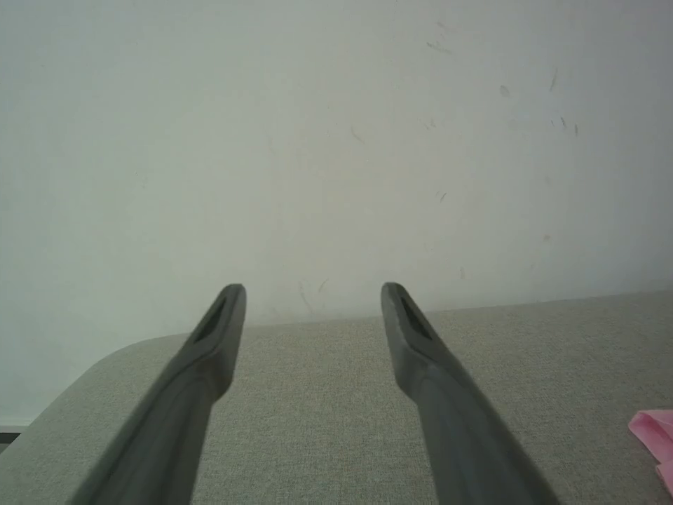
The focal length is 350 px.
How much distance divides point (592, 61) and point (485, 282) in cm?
34.7

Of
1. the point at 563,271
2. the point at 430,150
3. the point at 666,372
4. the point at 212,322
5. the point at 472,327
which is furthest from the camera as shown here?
the point at 563,271

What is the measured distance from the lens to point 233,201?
20.74 inches

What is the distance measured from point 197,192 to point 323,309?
0.29 metres

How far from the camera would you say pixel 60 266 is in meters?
0.57

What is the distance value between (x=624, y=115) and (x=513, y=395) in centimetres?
42.5

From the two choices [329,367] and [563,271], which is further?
[563,271]

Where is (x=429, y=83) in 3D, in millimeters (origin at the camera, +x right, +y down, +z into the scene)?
(123, -224, 445)

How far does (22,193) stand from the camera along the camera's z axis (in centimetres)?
50.9

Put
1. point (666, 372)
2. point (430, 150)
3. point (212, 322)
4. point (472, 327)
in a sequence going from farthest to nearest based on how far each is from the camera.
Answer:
1. point (430, 150)
2. point (472, 327)
3. point (666, 372)
4. point (212, 322)

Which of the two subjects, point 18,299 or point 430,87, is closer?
point 430,87

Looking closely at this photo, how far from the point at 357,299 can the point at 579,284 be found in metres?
0.38

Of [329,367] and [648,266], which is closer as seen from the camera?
[329,367]

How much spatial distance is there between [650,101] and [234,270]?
656mm

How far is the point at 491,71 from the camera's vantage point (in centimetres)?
43.6

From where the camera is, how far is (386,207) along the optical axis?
529mm

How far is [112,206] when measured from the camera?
0.52m

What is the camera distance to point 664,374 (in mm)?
276

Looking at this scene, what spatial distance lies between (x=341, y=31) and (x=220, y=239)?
0.35m

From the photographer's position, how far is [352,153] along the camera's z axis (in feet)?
1.61

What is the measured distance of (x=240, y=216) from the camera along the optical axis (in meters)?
0.54

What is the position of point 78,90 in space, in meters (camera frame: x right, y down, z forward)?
(-0.363, -0.229, 0.452)

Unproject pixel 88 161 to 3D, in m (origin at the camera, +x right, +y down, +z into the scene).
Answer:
(-0.374, -0.137, 0.494)
